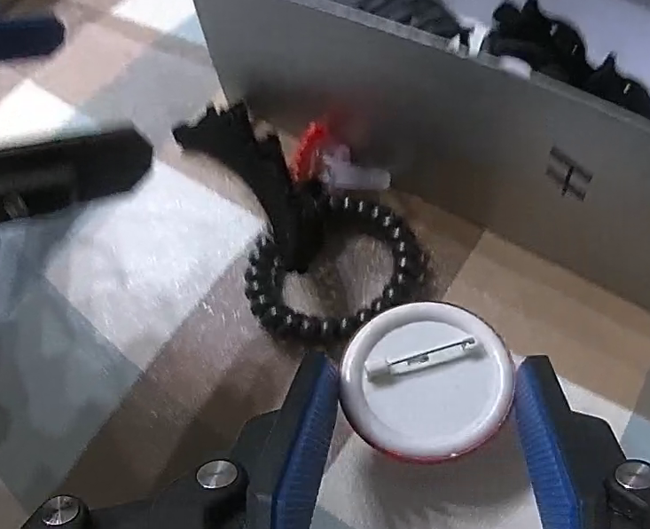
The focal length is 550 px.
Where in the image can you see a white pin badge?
(425, 393)

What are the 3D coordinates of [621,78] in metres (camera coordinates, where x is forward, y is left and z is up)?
(0.140, -0.088, 0.056)

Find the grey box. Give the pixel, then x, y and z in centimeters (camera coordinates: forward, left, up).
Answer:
[502, 143], at (13.3, -4.5, 3.1)

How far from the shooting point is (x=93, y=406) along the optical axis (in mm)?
158

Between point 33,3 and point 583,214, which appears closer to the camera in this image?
point 583,214

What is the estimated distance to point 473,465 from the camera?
5.16 inches

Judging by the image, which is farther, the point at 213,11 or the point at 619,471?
the point at 213,11

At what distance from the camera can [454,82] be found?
127 mm

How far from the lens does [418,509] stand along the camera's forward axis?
12.8 cm

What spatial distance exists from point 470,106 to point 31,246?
0.17m

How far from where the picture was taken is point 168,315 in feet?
0.56

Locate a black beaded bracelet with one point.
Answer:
(403,251)

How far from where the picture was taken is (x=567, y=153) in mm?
120

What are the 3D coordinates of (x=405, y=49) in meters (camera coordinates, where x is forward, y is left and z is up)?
(0.129, -0.019, 0.054)

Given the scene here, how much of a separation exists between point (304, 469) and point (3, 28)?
0.626 ft

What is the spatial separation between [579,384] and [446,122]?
0.08 metres

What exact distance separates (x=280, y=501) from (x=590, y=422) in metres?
0.06

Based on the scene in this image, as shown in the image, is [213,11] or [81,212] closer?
[213,11]

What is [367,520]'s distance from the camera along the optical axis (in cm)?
12.9

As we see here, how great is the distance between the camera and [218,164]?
200 millimetres
